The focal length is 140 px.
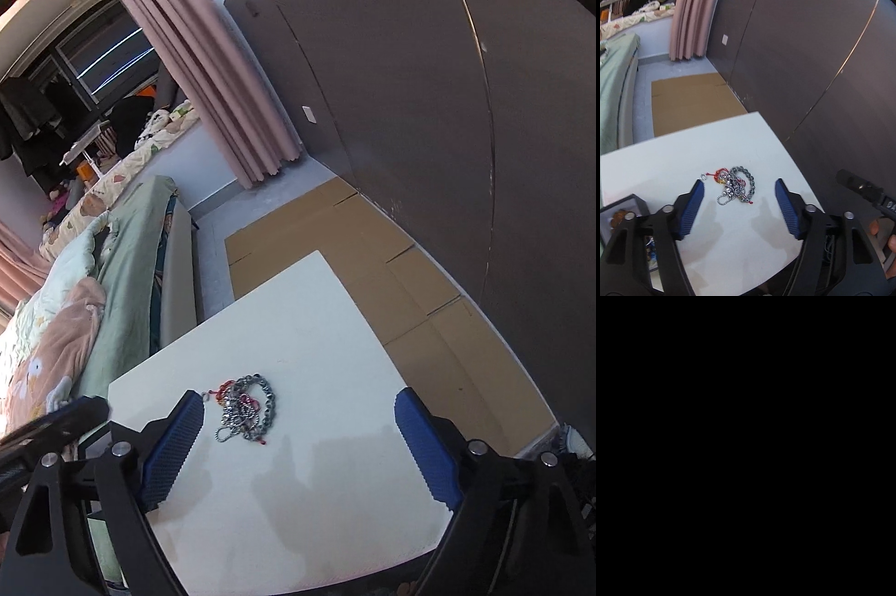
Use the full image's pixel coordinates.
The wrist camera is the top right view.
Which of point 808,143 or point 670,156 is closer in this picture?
point 670,156

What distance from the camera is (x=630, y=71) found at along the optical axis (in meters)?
0.598

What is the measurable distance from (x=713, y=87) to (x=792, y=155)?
0.841 m

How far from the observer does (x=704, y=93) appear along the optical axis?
3.407 feet

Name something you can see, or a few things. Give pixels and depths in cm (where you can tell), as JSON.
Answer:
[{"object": "black box", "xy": [622, 212]}, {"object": "white table", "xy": [670, 164], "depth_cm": 24.5}, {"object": "bed", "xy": [601, 95]}, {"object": "dark panelled wall", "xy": [807, 68], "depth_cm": 54.6}]

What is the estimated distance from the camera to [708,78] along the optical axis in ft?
3.818

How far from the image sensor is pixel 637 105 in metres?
0.771

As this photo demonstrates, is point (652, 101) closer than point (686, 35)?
Yes

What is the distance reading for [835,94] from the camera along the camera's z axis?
1.579 ft

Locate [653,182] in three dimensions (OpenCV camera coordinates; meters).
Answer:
(-0.176, 0.067, 0.213)

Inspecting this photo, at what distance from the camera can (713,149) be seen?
0.294 m

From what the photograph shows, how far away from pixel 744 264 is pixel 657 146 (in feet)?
0.953

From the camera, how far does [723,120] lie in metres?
0.345

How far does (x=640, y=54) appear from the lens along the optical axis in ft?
2.976

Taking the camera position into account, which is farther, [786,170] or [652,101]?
[652,101]

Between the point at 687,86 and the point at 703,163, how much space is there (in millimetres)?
1027

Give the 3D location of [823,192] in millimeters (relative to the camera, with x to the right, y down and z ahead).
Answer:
(414, 241, 657)

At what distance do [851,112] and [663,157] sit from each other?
2.128 feet
